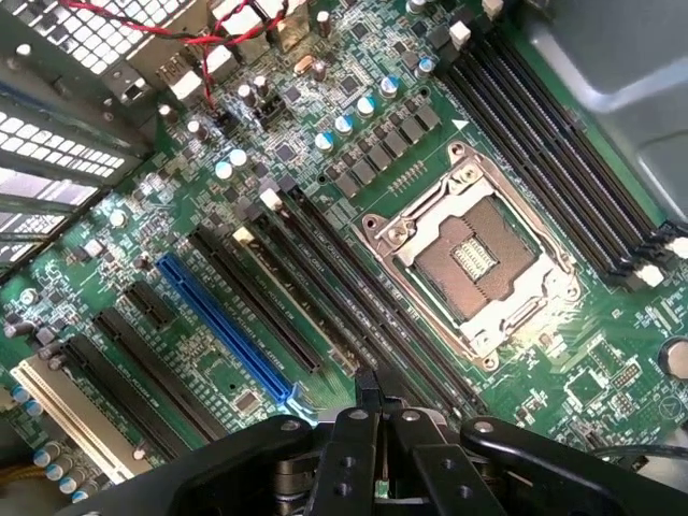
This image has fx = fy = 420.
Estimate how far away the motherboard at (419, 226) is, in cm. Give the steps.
Actual size ≈ 31.3 cm
Edges: (36, 257), (657, 208)
Apparent size = √((657 - 36)² + (257 - 208)²) = 623 px
Distance = focal length × actual size / apparent size = 420 × 31.3 / 623 = 21.1 cm
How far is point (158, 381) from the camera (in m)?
0.20
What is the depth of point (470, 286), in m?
0.21
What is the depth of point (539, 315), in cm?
21.5
